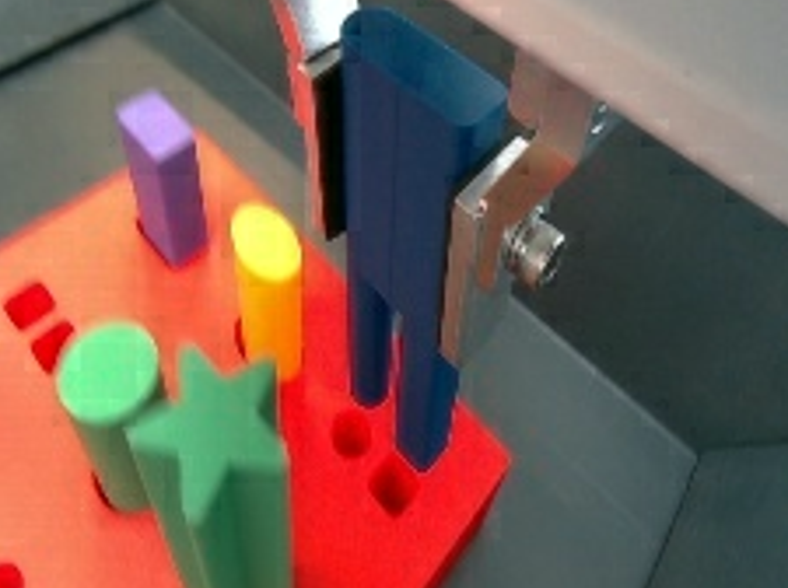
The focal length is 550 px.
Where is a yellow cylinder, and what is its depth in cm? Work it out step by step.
Location: (264, 246)
Edge pixels: (239, 292), (299, 292)
Size in pixels = 299 - 239 = 60 px
Actual size ≈ 2.4 cm
Distance = focal length * actual size / size in pixels = 550 * 2.4 / 60 = 22.0 cm
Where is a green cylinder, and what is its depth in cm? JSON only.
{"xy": [110, 376], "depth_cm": 18.1}
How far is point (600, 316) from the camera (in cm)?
32.3
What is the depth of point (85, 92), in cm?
40.2
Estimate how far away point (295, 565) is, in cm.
21.2
